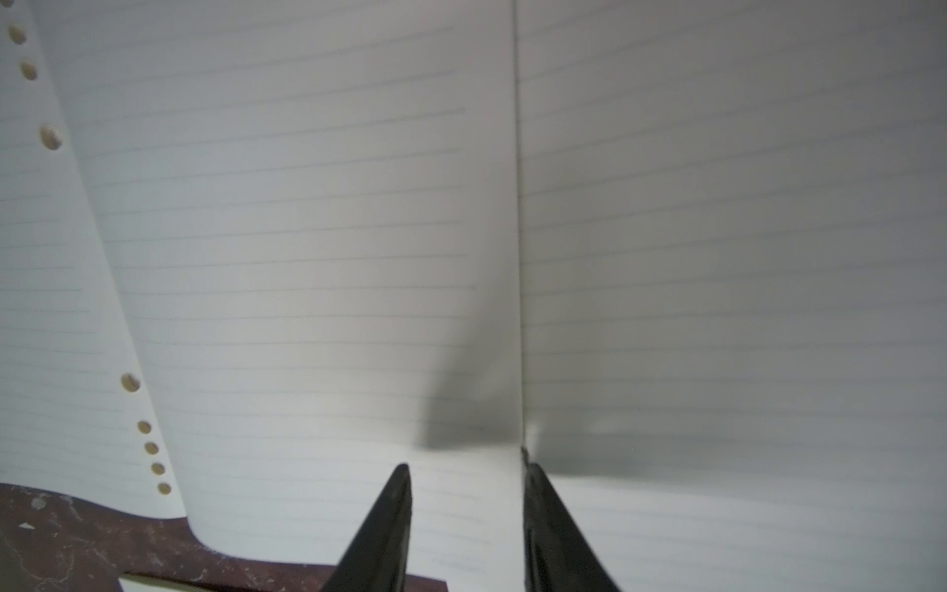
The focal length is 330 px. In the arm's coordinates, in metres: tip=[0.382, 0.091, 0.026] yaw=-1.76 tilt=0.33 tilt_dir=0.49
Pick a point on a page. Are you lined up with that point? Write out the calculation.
Page: at (735, 132)
Going straight down, the gripper lands at: (474, 457)
Error right in the picture ~ 0.056 m
Error up in the picture ~ 0.085 m
Picture right, in the arm's axes = (cos(yaw), sin(yaw)) = (cos(-1.76), sin(-1.76)) = (-0.188, -0.982)
Picture up, in the arm's axes = (-sin(yaw), cos(yaw)) = (0.982, -0.188)
Move = error right * picture right + error up * picture up = 0.056 * (-0.188, -0.982) + 0.085 * (0.982, -0.188) = (0.073, -0.071) m
Target = tip + move = (0.382, 0.091) + (0.073, -0.071) = (0.455, 0.020) m
Length of the move = sqrt(0.073**2 + (-0.071)**2) = 0.102 m
Lined up (within 0.02 m)? 0.102 >= 0.02, so no
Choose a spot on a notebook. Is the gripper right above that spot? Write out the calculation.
Notebook: at (376, 235)
Going straight down, the gripper lands at: (474, 457)
Error right in the picture ~ -0.028 m
Error up in the picture ~ 0.064 m
Picture right, in the arm's axes = (cos(yaw), sin(yaw)) = (cos(-1.76), sin(-1.76)) = (-0.188, -0.982)
Picture up, in the arm's axes = (-sin(yaw), cos(yaw)) = (0.982, -0.188)
Move = error right * picture right + error up * picture up = -0.028 * (-0.188, -0.982) + 0.064 * (0.982, -0.188) = (0.068, 0.015) m
Target = tip + move = (0.382, 0.091) + (0.068, 0.015) = (0.450, 0.106) m
Length of the move = sqrt(0.068**2 + 0.015**2) = 0.070 m
Lined up (within 0.02 m)? 0.070 >= 0.02, so no
